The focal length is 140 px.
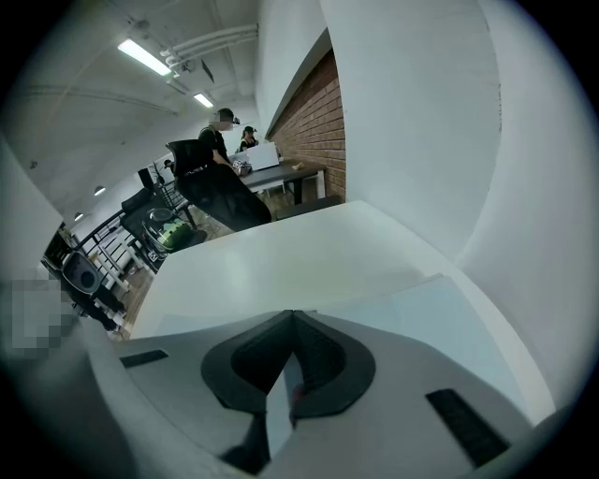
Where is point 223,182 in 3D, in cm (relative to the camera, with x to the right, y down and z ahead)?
(-44.2, -34.9, 74.3)

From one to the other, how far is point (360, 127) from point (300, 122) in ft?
3.987

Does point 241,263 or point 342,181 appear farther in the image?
point 342,181

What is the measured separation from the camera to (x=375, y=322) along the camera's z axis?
0.142m

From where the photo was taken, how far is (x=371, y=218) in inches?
12.21

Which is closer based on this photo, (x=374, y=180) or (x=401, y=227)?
(x=401, y=227)

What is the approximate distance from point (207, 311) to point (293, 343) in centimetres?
16.3

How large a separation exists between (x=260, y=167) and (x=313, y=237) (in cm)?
145.1

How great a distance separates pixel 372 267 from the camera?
0.203m

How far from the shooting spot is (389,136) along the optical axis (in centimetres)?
22.7

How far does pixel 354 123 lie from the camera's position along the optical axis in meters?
0.315

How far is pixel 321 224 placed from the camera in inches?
12.84

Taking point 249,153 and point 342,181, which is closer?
point 342,181

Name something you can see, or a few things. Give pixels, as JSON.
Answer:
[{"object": "people", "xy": [219, 145]}]

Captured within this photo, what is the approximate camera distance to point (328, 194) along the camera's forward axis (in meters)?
1.140

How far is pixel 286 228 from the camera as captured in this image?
33.4 centimetres

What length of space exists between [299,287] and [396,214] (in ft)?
0.906

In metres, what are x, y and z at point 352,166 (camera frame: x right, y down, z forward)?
(0.172, -0.242, 0.403)
